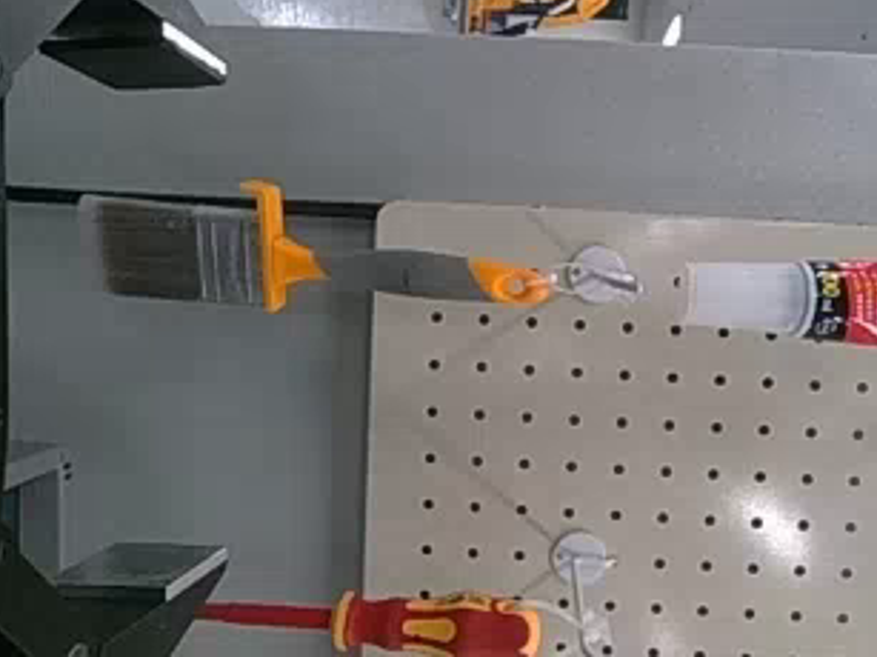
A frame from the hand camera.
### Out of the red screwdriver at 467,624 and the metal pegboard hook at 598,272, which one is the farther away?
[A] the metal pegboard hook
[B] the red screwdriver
A

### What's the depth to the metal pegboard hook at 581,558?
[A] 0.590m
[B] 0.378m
B

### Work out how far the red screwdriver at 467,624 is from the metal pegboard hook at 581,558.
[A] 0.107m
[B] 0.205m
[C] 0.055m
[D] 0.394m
A

